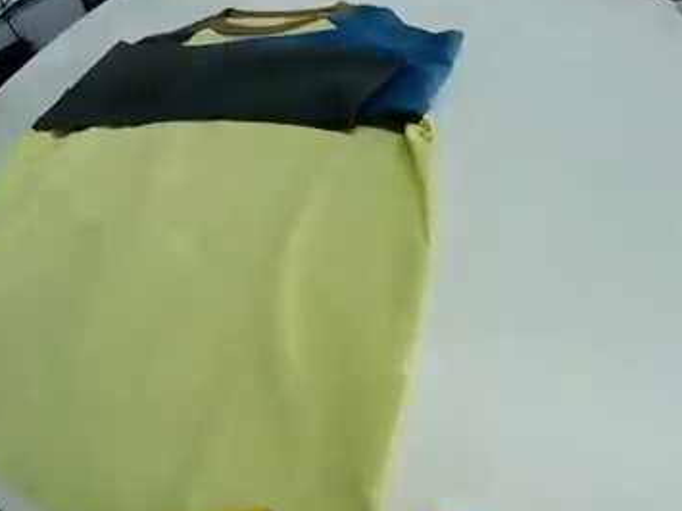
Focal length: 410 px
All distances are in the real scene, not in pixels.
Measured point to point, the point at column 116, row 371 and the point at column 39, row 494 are 7.5 centimetres apart.
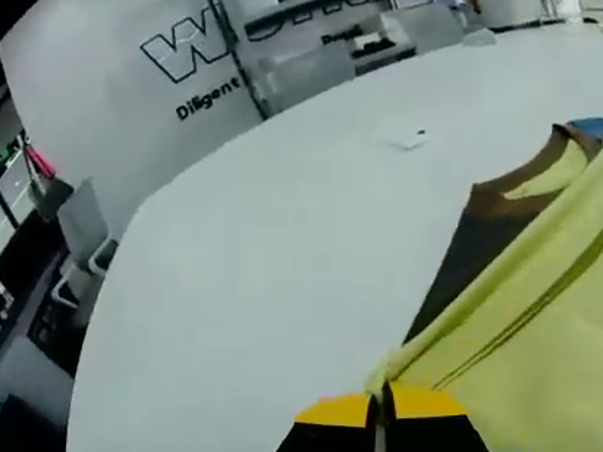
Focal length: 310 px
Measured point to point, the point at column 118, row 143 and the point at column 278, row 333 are 245.1 centimetres apart.
